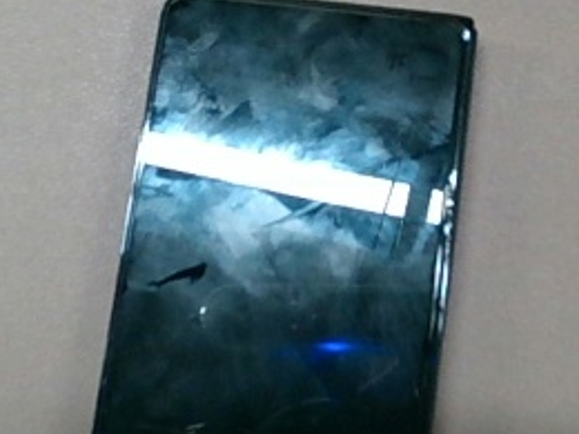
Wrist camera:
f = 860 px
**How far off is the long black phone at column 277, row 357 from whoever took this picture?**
0.189 m.

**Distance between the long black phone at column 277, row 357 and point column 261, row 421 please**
0.014 m.

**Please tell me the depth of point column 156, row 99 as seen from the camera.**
0.198 m.

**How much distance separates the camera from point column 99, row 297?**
0.203 m.

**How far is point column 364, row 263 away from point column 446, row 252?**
0.018 m.

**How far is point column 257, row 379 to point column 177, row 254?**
0.033 m.

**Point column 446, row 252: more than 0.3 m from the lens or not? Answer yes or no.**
No.

